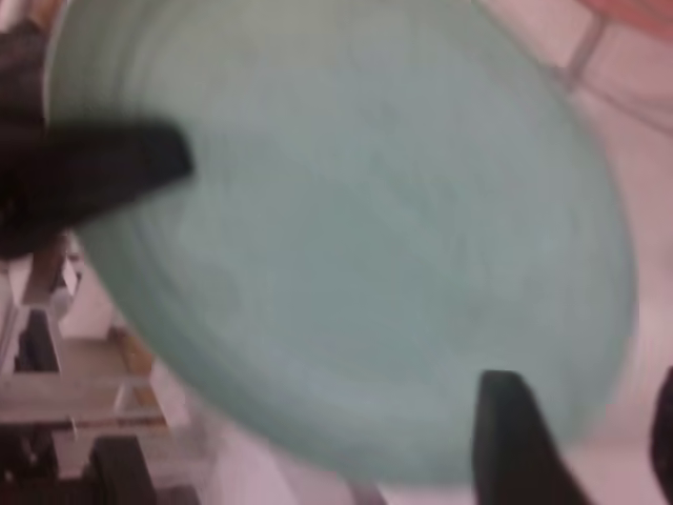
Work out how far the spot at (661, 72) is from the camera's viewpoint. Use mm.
Approximately 300 mm.
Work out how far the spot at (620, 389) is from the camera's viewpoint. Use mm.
Approximately 298 mm.
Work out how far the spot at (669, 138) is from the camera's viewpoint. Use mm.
Approximately 294 mm.
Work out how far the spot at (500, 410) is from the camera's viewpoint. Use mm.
Approximately 107 mm.
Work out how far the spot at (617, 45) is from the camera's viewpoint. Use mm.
Approximately 319 mm.
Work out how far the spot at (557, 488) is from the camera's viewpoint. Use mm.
Approximately 86 mm.
